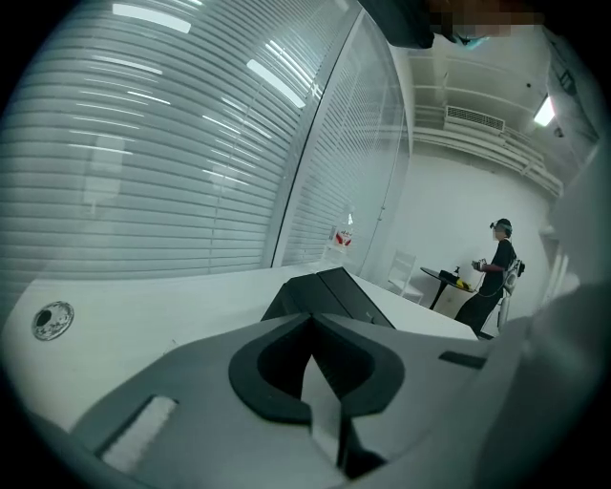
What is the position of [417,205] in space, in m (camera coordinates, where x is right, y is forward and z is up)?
(1.716, 1.858, 0.592)

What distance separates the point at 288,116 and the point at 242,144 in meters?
0.15

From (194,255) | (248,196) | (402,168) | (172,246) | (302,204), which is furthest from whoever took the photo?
(402,168)

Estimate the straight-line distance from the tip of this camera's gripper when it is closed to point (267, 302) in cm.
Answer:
16.6

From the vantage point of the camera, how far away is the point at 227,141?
21.7cm

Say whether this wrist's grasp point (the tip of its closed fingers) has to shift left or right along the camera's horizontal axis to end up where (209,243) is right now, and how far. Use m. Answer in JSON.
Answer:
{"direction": "left", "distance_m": 0.205}

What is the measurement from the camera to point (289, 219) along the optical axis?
359 mm

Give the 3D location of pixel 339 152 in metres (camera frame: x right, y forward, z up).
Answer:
(0.121, 0.467, 0.336)

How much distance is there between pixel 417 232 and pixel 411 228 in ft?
0.36

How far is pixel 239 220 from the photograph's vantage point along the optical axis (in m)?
0.30

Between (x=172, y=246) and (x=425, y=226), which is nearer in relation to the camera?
(x=172, y=246)

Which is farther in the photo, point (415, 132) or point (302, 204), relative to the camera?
point (415, 132)

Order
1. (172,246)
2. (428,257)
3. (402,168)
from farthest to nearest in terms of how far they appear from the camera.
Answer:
(428,257)
(402,168)
(172,246)

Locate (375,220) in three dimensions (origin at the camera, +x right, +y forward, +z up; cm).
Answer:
(58.2, 113.0, 20.2)

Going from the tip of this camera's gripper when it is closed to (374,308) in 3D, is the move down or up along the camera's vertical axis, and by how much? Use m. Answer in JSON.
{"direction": "down", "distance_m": 0.027}

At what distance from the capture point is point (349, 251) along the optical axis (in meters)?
0.87

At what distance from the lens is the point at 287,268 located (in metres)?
0.41

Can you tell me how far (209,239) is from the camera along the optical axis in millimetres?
260

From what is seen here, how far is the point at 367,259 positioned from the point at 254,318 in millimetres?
1321

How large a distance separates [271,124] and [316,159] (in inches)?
6.77

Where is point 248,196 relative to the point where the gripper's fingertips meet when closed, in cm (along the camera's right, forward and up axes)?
(-13.4, 18.6, 15.9)

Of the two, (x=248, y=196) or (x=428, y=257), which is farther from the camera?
(x=428, y=257)

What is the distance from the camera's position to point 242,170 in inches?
10.40

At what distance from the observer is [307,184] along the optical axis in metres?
0.40

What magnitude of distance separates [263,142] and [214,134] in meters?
0.11

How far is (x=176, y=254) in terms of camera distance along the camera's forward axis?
214 millimetres

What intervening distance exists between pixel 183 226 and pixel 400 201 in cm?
251.6
